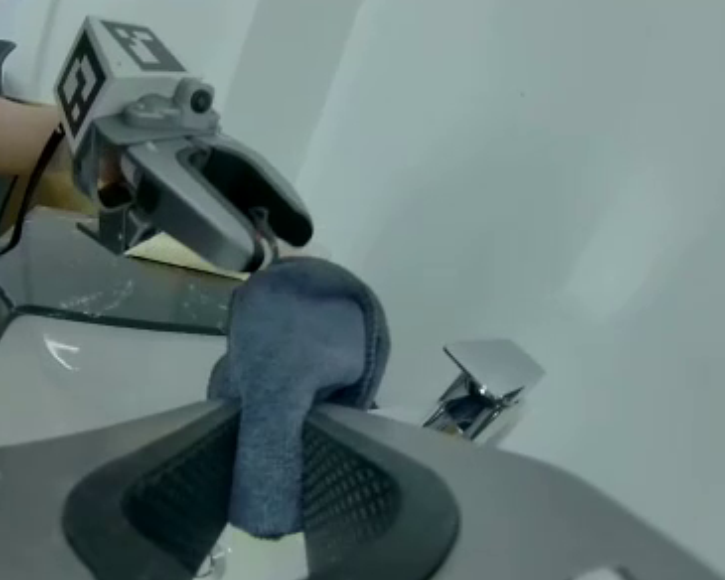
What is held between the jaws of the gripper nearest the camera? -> A blue-grey cloth
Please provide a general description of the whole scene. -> A gripper in the foreground holds a folded blue-grey fabric item in front of a pale, glossy surface. A second grey gripper, bearing a cube with black-and-white square markers, reaches in from the upper left. A shiny chrome fixture is visible to the right of the fabric.
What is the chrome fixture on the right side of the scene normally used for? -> Dispensing water
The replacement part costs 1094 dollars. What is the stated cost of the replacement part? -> 1094 dollars
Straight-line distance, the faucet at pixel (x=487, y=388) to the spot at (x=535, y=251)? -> 16.5 centimeters
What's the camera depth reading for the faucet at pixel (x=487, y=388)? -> 15.0 centimeters
